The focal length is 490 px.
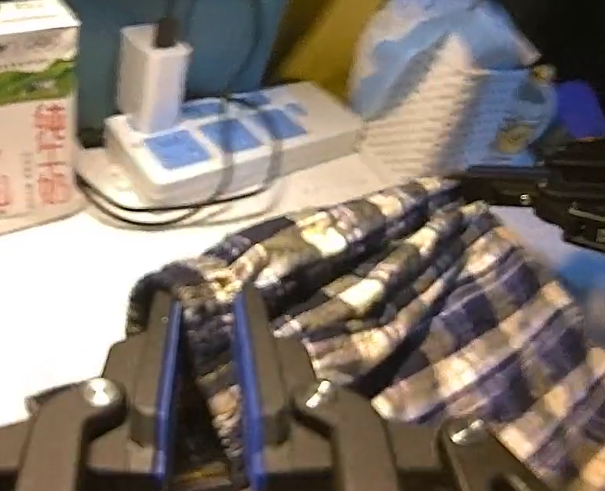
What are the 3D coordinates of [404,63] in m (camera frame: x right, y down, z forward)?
(0.070, -0.115, 0.296)

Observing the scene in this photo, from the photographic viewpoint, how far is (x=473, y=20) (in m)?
0.272

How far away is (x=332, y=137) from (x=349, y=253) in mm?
204

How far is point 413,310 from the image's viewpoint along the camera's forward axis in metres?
0.181

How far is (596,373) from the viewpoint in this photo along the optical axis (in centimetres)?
20.8

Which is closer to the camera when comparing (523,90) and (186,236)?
(186,236)

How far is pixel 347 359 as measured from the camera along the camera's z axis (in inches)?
5.83

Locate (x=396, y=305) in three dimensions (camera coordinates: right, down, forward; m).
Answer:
(0.035, 0.022, 0.174)

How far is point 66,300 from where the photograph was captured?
215 millimetres

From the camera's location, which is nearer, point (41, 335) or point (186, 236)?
point (41, 335)

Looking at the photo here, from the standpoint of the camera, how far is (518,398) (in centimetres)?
19.7

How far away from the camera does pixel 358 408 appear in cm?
8.2

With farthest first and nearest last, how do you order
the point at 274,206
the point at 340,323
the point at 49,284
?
1. the point at 274,206
2. the point at 49,284
3. the point at 340,323

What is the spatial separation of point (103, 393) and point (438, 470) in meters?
0.059

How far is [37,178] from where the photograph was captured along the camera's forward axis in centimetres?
21.6

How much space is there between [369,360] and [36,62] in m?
0.180

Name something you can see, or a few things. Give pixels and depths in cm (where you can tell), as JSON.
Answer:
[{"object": "plaid pants", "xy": [405, 303]}, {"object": "milk carton", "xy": [7, 114], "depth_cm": 18.3}, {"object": "power strip", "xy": [231, 138], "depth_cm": 30.4}]
